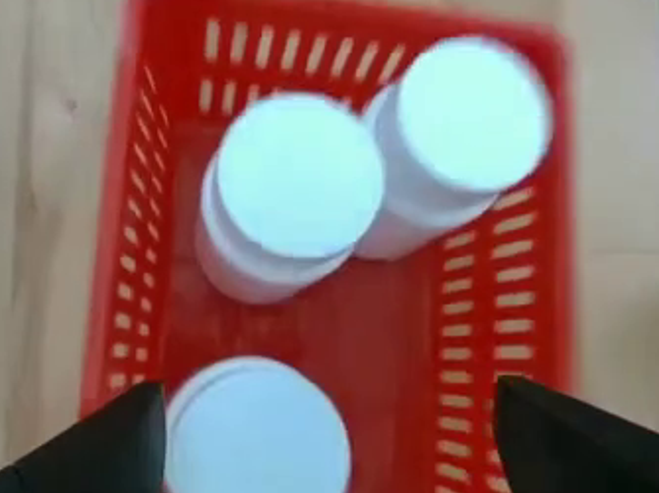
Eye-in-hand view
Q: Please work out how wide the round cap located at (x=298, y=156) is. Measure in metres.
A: 0.035 metres.
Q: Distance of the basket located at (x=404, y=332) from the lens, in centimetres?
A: 20.6 centimetres.
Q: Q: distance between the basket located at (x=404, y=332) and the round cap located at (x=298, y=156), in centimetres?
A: 9.2 centimetres.
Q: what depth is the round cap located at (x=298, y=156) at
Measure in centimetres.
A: 13.3 centimetres.
